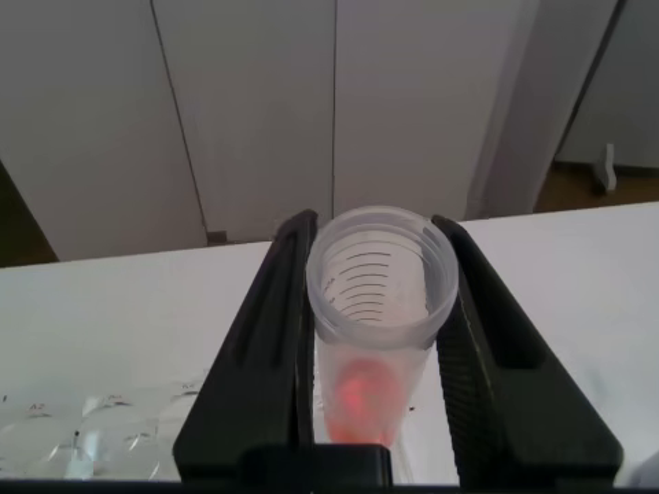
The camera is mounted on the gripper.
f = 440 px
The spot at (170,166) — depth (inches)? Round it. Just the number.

47

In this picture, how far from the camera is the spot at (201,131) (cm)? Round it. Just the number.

116

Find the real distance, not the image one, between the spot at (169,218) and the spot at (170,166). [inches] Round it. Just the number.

6

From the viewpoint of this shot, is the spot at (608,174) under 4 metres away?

yes

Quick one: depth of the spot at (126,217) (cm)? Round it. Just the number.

115

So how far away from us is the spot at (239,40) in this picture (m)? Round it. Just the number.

1.01

